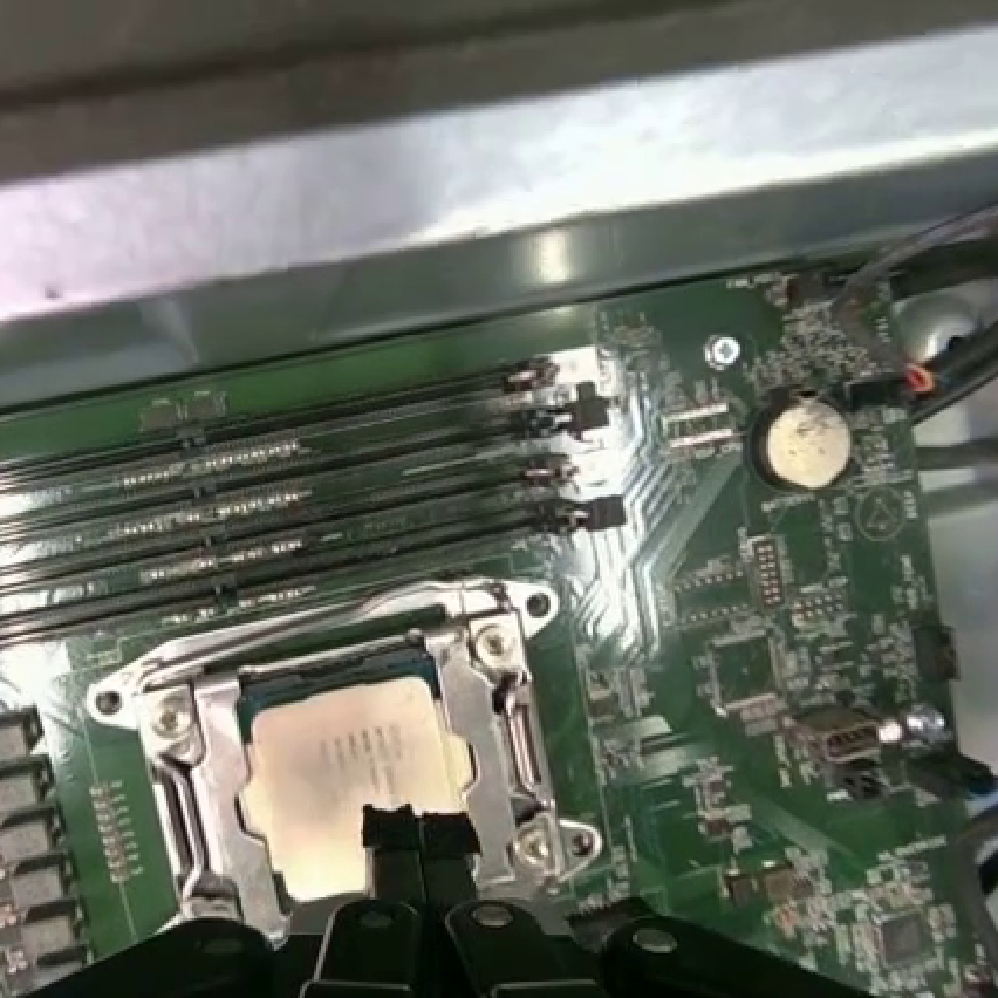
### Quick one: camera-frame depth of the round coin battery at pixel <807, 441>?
20.7 centimeters

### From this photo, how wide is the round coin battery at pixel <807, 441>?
2.3 centimeters

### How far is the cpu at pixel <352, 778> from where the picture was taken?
19.6 centimeters

